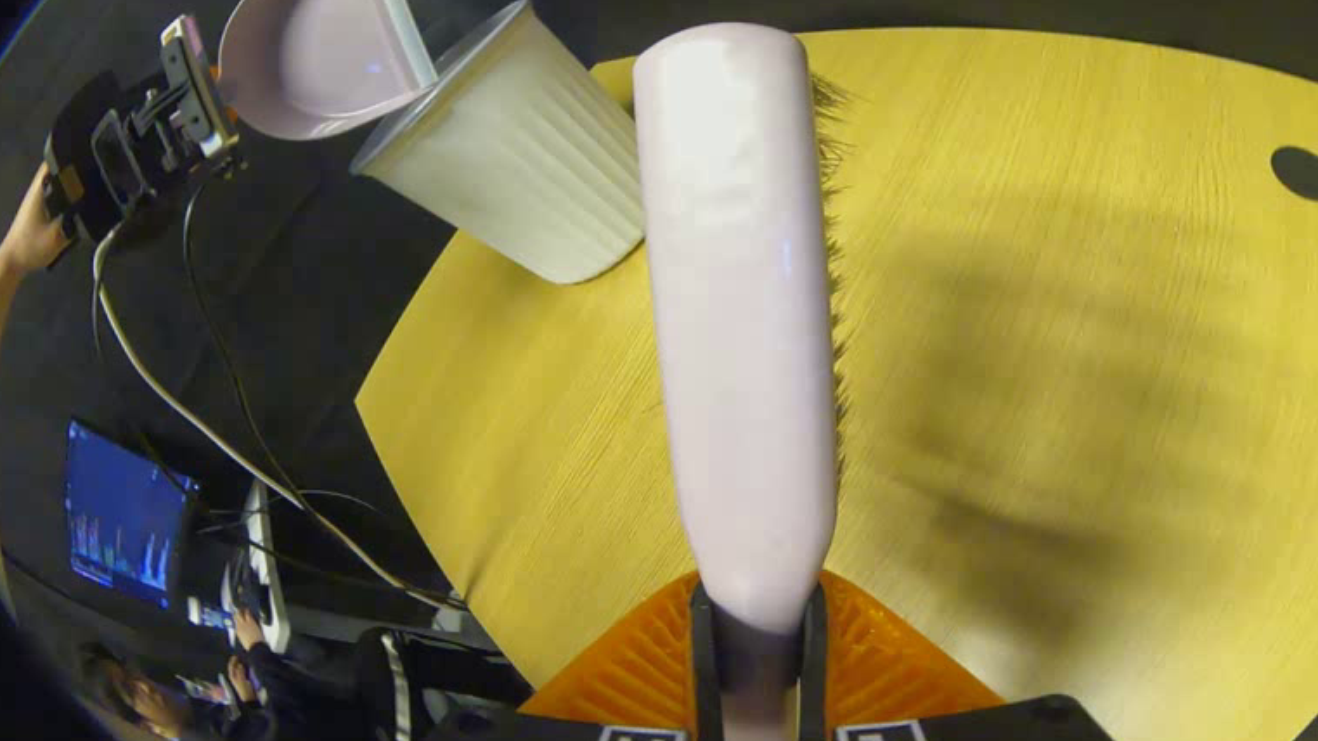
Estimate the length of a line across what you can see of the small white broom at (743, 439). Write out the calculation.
Actual span ≈ 3.3 cm
Endpoints: (670, 443), (837, 435)
Span in the image = √((837 − 670)² + (443 − 435)²) = 167 px
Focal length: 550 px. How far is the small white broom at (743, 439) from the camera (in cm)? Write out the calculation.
Depth = focal length × actual span / span in the image = 550 × 3.3 / 167 = 10.9 cm
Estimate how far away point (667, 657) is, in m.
0.099
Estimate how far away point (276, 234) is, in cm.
79.4
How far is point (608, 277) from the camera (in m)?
0.526
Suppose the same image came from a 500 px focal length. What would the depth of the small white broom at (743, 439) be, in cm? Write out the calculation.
Depth = focal length × actual span / span in the image = 500 × 3.3 / 167 = 9.9 cm
